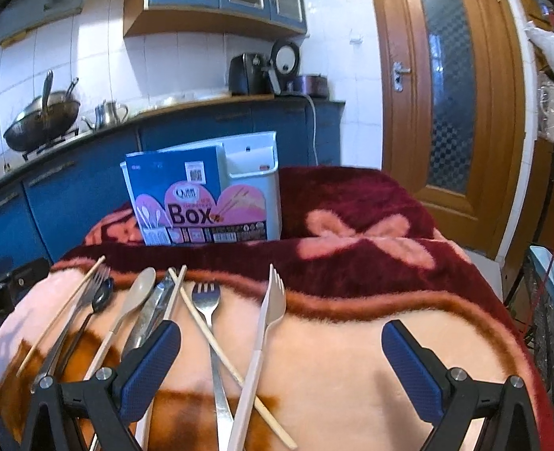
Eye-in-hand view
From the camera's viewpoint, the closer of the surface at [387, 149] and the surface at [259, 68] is the surface at [259, 68].
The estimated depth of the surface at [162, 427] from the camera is 90 mm.
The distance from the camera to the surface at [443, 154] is 1097 mm.
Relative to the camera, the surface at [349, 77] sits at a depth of 1279 mm.
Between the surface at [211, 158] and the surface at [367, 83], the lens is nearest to the surface at [211, 158].
